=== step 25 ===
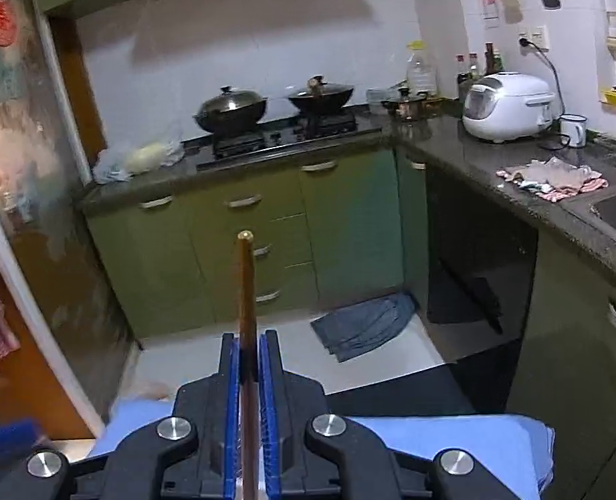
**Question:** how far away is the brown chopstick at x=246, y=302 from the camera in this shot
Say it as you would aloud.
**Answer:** twelve centimetres

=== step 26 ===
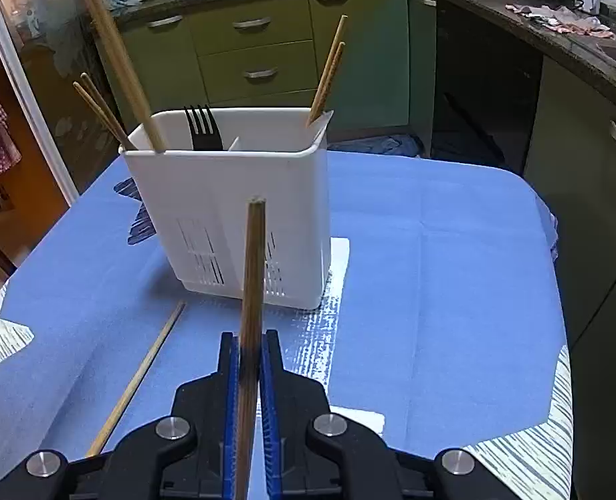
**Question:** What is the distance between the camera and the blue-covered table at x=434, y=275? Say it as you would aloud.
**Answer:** thirty-seven centimetres

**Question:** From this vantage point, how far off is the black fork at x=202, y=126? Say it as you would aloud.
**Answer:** thirty-one centimetres

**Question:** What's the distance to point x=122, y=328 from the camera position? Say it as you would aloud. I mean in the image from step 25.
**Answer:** one hundred seventy-one centimetres

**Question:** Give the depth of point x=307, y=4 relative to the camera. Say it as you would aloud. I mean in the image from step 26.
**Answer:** one hundred thirty-nine centimetres

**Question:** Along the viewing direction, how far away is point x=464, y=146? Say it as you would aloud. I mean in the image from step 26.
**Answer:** one hundred twenty-nine centimetres

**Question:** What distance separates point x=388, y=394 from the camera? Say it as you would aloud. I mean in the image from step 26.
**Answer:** twenty-nine centimetres

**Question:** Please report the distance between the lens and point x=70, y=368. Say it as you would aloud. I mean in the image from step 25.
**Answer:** one hundred seventeen centimetres

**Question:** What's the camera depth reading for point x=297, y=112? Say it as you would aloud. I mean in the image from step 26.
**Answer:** twenty-eight centimetres

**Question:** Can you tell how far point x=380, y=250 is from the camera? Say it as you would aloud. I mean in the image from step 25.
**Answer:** one hundred eighty-one centimetres

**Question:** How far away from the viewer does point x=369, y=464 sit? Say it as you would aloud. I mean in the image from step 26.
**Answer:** seven centimetres

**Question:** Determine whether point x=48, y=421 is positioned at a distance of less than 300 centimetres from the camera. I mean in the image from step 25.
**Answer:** yep

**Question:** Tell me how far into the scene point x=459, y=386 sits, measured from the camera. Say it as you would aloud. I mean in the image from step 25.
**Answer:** one hundred forty centimetres

